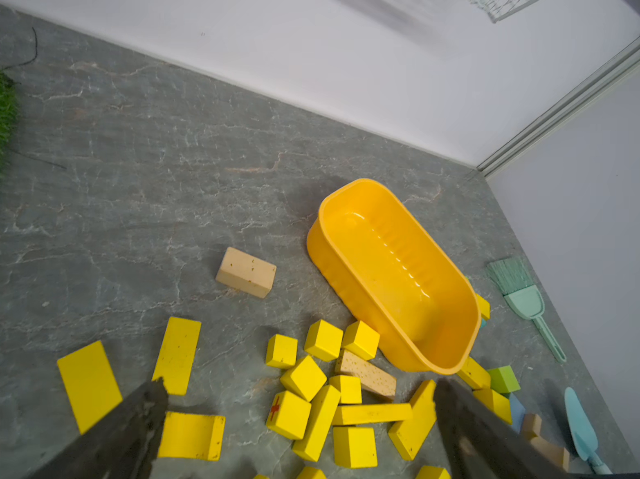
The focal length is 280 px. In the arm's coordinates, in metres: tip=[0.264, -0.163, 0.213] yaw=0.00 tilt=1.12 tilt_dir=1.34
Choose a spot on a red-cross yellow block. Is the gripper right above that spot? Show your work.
Red-cross yellow block: pixel (290, 411)
Spot straight below the gripper: (201, 423)
Gap right in the image ≈ 0.076 m
Gap up in the image ≈ 0.009 m
Image right, in the arm's axes = (cos(yaw), sin(yaw)) = (cos(0.00), sin(0.00)) = (1.000, 0.000)
Image up, in the arm's axes = (-sin(yaw), cos(yaw)) = (0.000, 1.000)
Move = gap right * image right + gap up * image up = 0.076 * (1.000, 0.000) + 0.009 * (0.000, 1.000) = (0.076, 0.009) m
Goal = tip + move = (0.264, -0.163) + (0.076, 0.009) = (0.340, -0.154) m
Distance to move = sqrt(0.076^2 + 0.009^2) = 0.077 m
Lined up (within 0.02 m)? 0.077 >= 0.02, so no
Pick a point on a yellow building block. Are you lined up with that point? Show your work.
Yellow building block: pixel (180, 337)
Spot straight below the gripper: (201, 423)
Gap right in the image ≈ -0.030 m
Gap up in the image ≈ 0.063 m
Image right, in the arm's axes = (cos(yaw), sin(yaw)) = (cos(0.00), sin(0.00)) = (1.000, 0.000)
Image up, in the arm's axes = (-sin(yaw), cos(yaw)) = (0.000, 1.000)
Move = gap right * image right + gap up * image up = -0.030 * (1.000, 0.000) + 0.063 * (0.000, 1.000) = (-0.030, 0.063) m
Goal = tip + move = (0.264, -0.163) + (-0.030, 0.063) = (0.234, -0.100) m
Distance to move = sqrt((-0.030)^2 + 0.063^2) = 0.070 m
Lined up (within 0.02 m)? 0.070 >= 0.02, so no
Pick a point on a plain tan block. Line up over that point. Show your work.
Plain tan block: pixel (246, 272)
Spot straight below the gripper: (201, 423)
Gap right in the image ≈ 0.022 m
Gap up in the image ≈ 0.130 m
Image right, in the arm's axes = (cos(yaw), sin(yaw)) = (cos(0.00), sin(0.00)) = (1.000, 0.000)
Image up, in the arm's axes = (-sin(yaw), cos(yaw)) = (0.000, 1.000)
Move = gap right * image right + gap up * image up = 0.022 * (1.000, 0.000) + 0.130 * (0.000, 1.000) = (0.022, 0.130) m
Goal = tip + move = (0.264, -0.163) + (0.022, 0.130) = (0.286, -0.033) m
Distance to move = sqrt(0.022^2 + 0.130^2) = 0.132 m
Lined up already (within 0.02 m)? 0.132 >= 0.02, so no
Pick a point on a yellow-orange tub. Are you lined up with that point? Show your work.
Yellow-orange tub: pixel (396, 279)
Spot straight below the gripper: (201, 423)
Gap right in the image ≈ 0.260 m
Gap up in the image ≈ 0.180 m
Image right, in the arm's axes = (cos(yaw), sin(yaw)) = (cos(0.00), sin(0.00)) = (1.000, 0.000)
Image up, in the arm's axes = (-sin(yaw), cos(yaw)) = (0.000, 1.000)
Move = gap right * image right + gap up * image up = 0.260 * (1.000, 0.000) + 0.180 * (0.000, 1.000) = (0.260, 0.180) m
Goal = tip + move = (0.264, -0.163) + (0.260, 0.180) = (0.524, 0.017) m
Distance to move = sqrt(0.260^2 + 0.180^2) = 0.316 m
Lined up (within 0.02 m)? 0.316 >= 0.02, so no
